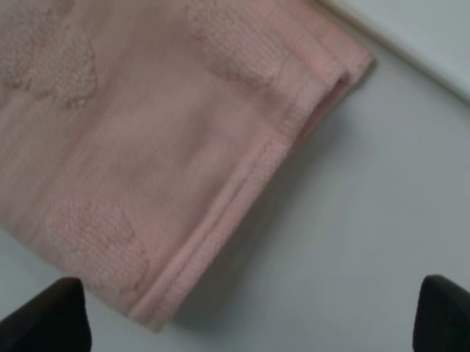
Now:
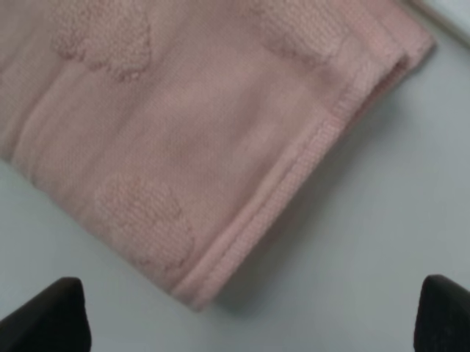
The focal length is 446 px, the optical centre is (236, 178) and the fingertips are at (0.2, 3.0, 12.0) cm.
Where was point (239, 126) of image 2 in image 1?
[189, 148]
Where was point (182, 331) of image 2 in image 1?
out of view
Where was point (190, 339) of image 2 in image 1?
out of view
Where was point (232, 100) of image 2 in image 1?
[180, 123]
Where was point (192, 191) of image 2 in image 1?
[144, 214]
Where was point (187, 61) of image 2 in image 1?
[134, 87]
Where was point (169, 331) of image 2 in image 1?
out of view
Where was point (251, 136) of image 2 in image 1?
[201, 157]
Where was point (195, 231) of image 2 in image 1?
[149, 253]
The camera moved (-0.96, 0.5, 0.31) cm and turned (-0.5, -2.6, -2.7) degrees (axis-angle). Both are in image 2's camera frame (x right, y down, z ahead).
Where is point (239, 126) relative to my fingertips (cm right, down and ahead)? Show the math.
Same point in image 1: (189, 148)
Lens distortion: small
With the camera's turn undone = (189, 148) rotated by (0.5, 2.6, 2.7) degrees = (211, 143)
Shift in x = 211 - 239 = -28 px
Pixels from centre = 211 - 236 = -25 px
Depth = (focal length * move right - pixels from centre * move ahead) / shift = (446 * (-0.96) - (-25) * 0.31) / (-28) = (-428.16 - (-7.75)) / (-28) = -420.41 / (-28) = 15.0 cm
Right of the camera = (x - centre x) * depth / focal length = (239 - 236) * 15.0 / 446 = 0.1 cm
Down from the camera = (y - centre y) * depth / focal length = (126 - 178) * 15.0 / 446 = -1.7 cm
From the fingertips = (right, down, depth) - fingertips = (0.1, -1.7, 15.0) - (0.2, 3.0, 12.0) = (-0.1, -4.7, 3.0) cm
Between the fingers? no
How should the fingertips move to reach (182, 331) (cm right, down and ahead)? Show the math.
Same point in image 1: out of view, so can't triangulate
Estimated depth: about 17.5 cm
Right of the camera = (x - centre x) * depth / focal length = (182 - 236) * 17.5 / 446 = -2.1 cm
Down from the camera = (y - centre y) * depth / focal length = (331 - 178) * 17.5 / 446 = 6.0 cm
From the fingertips = (right, down, depth) - fingertips = (-2.1, 6.0, 17.5) - (0.2, 3.0, 12.0) = (-2.3, 3.0, 5.5) cm
Between the fingers? no
